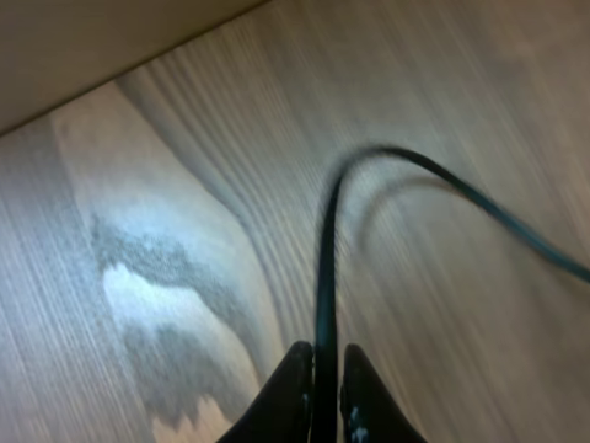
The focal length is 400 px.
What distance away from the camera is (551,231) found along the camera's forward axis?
0.20m

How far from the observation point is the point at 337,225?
0.750 ft

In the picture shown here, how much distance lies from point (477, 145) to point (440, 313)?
95mm

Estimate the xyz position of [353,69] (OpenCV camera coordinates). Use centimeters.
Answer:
(3.5, -9.0, 23.4)

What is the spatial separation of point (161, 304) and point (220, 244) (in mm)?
52

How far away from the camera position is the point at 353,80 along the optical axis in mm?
234

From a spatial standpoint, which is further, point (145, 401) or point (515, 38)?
point (145, 401)

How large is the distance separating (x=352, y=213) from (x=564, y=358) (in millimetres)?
136

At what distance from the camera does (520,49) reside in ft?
0.70

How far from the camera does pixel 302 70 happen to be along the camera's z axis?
9.51 inches

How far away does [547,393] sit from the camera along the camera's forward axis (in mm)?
196

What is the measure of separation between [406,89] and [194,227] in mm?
150

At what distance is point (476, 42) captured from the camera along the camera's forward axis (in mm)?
219

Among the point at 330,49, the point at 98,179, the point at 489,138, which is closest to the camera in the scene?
the point at 489,138

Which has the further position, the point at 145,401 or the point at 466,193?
the point at 145,401

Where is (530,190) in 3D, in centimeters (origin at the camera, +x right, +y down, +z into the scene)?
(12.9, -1.7, 20.6)

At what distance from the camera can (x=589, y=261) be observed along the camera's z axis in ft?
0.64

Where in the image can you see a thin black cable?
(322, 271)
